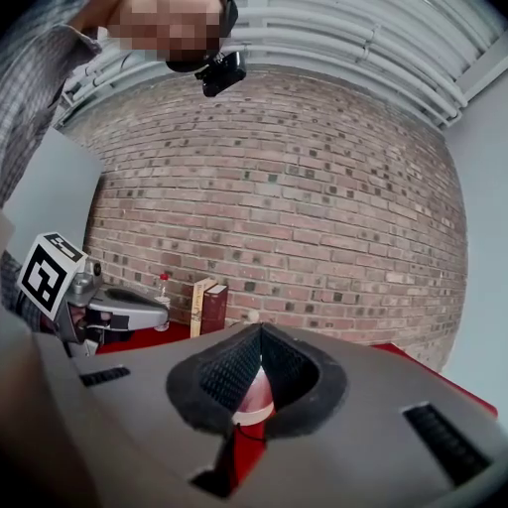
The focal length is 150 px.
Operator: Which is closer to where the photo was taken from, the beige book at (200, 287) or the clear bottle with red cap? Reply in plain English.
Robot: When the beige book at (200, 287) and the clear bottle with red cap are compared by distance to the camera, the closer is the beige book.
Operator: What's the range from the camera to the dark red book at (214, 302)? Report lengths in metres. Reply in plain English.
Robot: From the lens, the dark red book at (214, 302) is about 0.430 m away.
